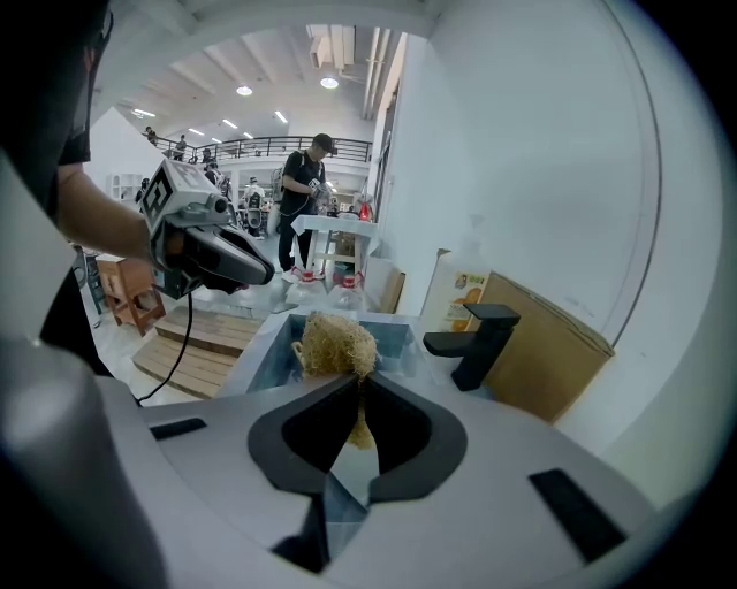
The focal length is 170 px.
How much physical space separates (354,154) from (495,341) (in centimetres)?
616.7

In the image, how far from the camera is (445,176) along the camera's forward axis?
2.133 feet

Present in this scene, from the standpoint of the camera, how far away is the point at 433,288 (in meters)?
0.364

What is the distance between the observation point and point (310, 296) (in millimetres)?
1014

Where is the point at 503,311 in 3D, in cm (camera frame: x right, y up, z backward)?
(22.1, -3.5, -23.5)

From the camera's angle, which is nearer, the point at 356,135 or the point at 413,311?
the point at 413,311

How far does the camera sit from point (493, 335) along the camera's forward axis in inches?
9.34

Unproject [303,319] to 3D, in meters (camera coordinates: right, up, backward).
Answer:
(-0.171, -0.083, -0.460)

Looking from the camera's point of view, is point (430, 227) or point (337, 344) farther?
point (430, 227)

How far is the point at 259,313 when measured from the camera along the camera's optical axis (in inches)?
55.42

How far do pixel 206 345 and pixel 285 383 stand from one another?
4.114 feet

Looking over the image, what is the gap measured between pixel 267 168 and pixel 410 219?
542.2cm

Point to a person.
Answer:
[308, 197]

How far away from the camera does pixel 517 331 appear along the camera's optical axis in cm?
26.5

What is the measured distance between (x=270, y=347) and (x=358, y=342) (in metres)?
0.301

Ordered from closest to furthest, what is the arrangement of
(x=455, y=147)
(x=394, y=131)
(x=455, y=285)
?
(x=455, y=285) → (x=455, y=147) → (x=394, y=131)

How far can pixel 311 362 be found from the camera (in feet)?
0.394

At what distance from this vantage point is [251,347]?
31.3 cm
